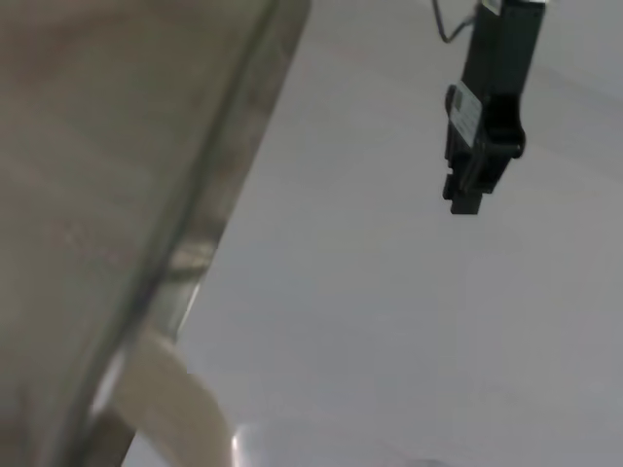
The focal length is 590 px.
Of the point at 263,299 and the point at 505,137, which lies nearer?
the point at 505,137

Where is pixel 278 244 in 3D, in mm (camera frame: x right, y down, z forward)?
(-39, 10, 584)

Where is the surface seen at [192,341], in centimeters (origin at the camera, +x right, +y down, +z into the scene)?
(-11.6, 9.8, 54.4)

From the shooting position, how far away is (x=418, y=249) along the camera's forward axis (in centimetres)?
61.7

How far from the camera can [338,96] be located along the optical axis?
64.0cm

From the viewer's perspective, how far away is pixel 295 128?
61.8cm

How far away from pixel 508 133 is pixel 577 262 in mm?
305

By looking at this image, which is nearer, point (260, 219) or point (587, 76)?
point (260, 219)

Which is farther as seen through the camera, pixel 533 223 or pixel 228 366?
pixel 533 223

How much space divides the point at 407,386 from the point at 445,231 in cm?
16.8

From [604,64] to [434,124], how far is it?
0.23 m

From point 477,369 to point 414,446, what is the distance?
102 mm

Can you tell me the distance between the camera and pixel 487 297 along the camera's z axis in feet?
2.04

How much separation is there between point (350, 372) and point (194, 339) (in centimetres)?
15.2

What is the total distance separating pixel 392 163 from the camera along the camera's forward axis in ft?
2.08

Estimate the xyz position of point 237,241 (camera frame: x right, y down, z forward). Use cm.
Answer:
(-7.9, 0.7, 57.6)

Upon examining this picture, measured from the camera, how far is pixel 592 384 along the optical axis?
0.62 m

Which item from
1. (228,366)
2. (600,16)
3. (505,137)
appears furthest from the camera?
(600,16)

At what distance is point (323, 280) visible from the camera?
58.5 centimetres

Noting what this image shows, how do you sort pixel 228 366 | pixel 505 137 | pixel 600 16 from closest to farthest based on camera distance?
pixel 505 137 < pixel 228 366 < pixel 600 16

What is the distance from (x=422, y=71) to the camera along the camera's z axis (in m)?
0.67

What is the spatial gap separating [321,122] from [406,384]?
284mm

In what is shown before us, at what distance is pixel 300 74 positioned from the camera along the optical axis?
0.64m
